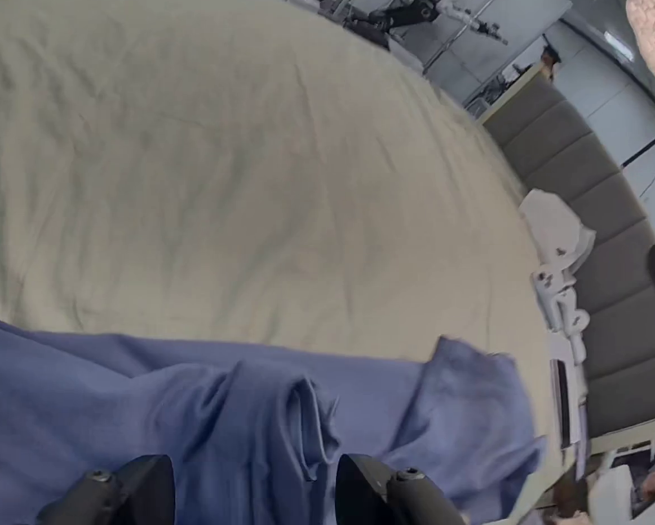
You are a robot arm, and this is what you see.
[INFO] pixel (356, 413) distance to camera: 0.189 meters
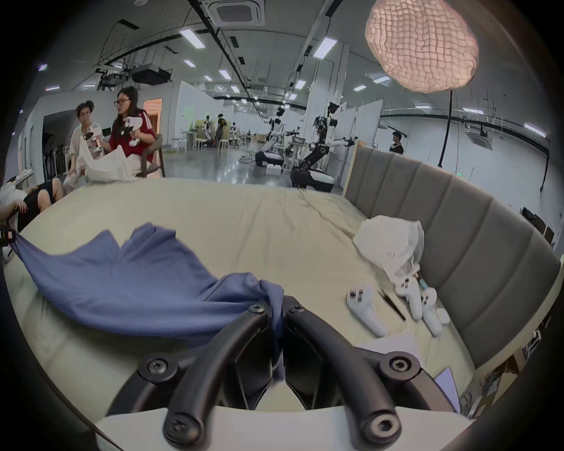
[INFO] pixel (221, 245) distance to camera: 0.430 meters
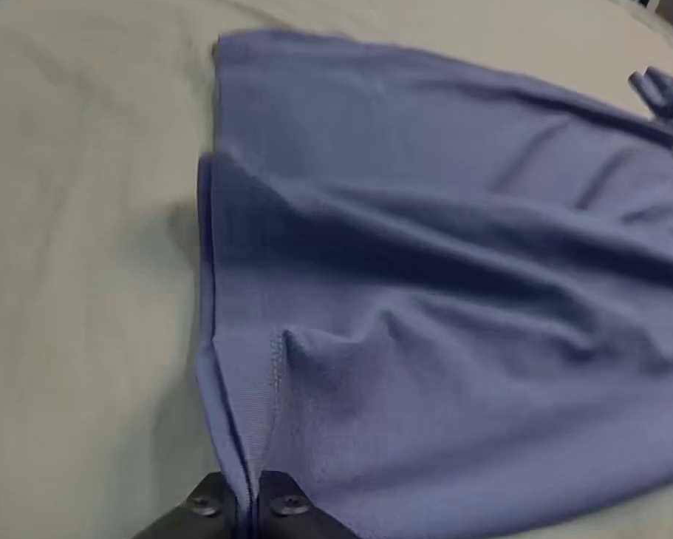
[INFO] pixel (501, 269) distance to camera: 0.177 meters
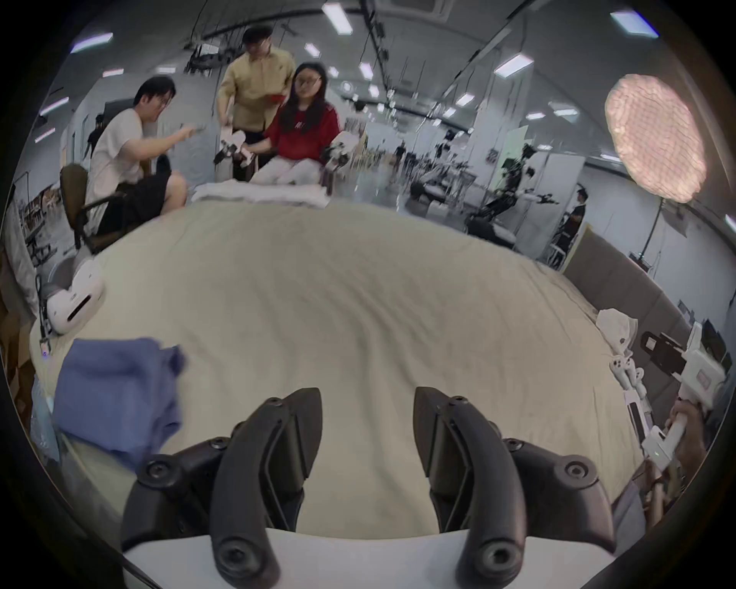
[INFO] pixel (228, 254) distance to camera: 0.418 meters
